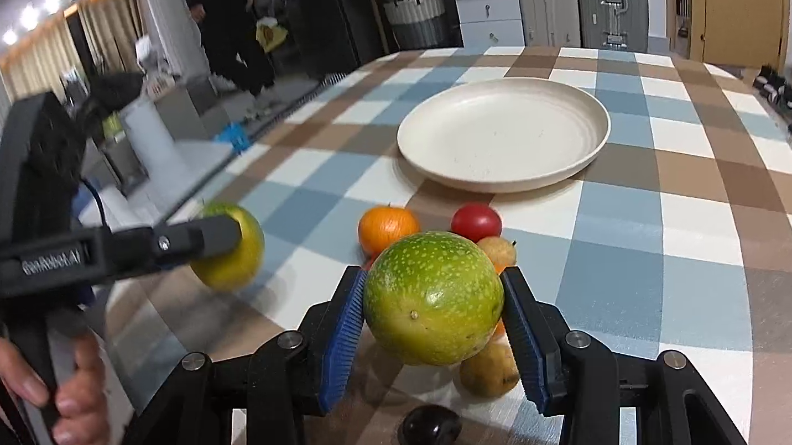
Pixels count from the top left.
ok so the yellow fruit near x=227, y=272 and the green fruit near x=433, y=292, which one is further away from the camera in this shot
yellow fruit
Give me the width of the green fruit near x=433, y=292, please. I need it in cm.
4.3
